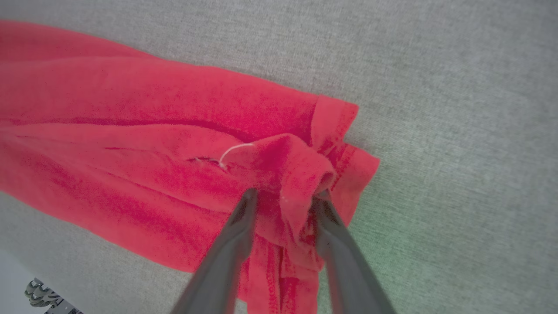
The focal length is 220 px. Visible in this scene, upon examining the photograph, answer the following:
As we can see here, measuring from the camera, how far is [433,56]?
0.370 feet

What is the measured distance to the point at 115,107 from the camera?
0.126 metres

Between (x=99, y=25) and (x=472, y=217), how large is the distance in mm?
275

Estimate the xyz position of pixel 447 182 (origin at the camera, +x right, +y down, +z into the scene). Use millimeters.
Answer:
(87, 14, 108)

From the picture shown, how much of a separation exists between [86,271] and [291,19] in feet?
0.796

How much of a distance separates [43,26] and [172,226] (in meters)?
0.179

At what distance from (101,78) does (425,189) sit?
0.195 metres

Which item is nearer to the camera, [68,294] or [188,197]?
[188,197]

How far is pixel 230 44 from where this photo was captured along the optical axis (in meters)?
0.133

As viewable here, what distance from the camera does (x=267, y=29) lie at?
0.129m

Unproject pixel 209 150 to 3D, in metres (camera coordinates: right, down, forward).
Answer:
(-0.034, -0.003, 0.106)

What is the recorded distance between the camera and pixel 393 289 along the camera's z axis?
112mm

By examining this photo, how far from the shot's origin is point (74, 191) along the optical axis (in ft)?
0.450

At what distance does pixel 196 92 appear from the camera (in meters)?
0.114

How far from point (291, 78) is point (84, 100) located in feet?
0.428

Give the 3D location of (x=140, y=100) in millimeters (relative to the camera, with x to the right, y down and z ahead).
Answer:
(-80, -32, 122)

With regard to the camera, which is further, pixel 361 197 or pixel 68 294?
pixel 68 294

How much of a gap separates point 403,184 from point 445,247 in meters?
0.038

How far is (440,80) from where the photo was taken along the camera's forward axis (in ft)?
0.366

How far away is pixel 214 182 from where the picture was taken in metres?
0.113
